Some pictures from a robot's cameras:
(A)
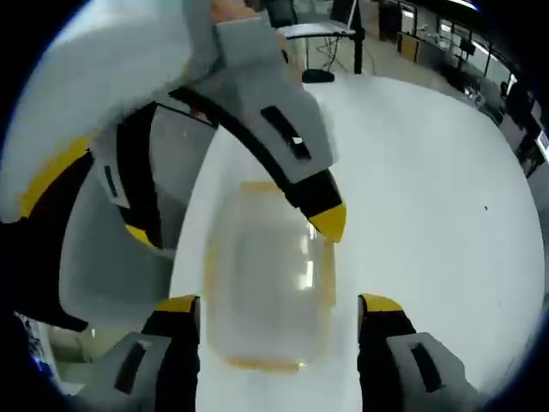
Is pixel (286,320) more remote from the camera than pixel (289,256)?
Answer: Nope.
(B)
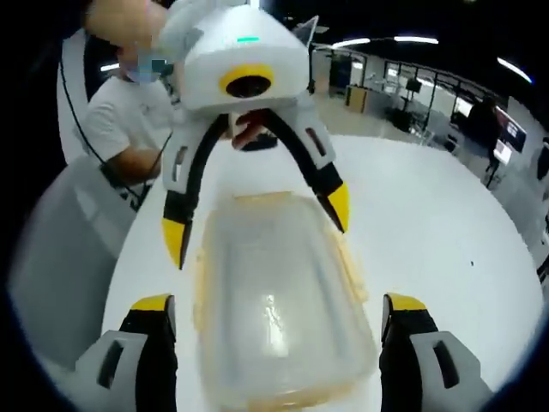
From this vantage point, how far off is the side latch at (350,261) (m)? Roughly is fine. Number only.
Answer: 0.21
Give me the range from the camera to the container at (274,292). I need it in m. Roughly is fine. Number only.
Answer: 0.18
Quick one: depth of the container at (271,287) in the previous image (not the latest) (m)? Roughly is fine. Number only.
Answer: 0.21
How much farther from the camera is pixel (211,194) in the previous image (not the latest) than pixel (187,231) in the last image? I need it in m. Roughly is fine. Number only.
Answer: 0.15
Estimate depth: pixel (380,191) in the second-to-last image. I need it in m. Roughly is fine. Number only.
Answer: 0.24
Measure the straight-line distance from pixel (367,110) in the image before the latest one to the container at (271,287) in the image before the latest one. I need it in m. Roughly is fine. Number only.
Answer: 0.40
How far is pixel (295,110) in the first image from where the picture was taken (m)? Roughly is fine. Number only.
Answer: 0.06
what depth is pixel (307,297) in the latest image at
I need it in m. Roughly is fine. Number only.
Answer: 0.18
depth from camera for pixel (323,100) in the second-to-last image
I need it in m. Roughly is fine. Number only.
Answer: 0.36
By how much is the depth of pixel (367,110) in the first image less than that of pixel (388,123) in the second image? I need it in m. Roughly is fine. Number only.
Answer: 3.01
